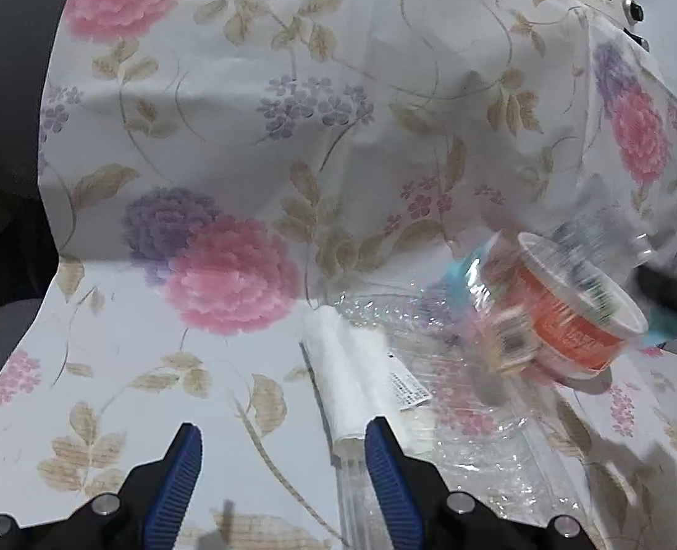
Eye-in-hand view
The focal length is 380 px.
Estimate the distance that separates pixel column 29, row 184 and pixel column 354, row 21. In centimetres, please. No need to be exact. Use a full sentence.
Pixel column 29, row 184 and pixel column 354, row 21 sit about 27 cm from each other.
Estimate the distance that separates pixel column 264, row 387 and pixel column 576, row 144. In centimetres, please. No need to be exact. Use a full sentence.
Pixel column 264, row 387 and pixel column 576, row 144 sit about 34 cm from each other.
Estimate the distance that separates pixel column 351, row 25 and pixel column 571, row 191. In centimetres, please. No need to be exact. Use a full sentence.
Pixel column 351, row 25 and pixel column 571, row 191 sit about 24 cm from each other.
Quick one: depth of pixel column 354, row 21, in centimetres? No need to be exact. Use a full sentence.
Pixel column 354, row 21 sits 22 cm from the camera.
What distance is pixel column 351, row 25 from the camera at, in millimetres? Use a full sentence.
The estimated depth of pixel column 351, row 25 from the camera is 223 mm.
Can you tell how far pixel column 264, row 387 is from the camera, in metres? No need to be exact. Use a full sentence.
The camera sees pixel column 264, row 387 at a depth of 0.22 m.
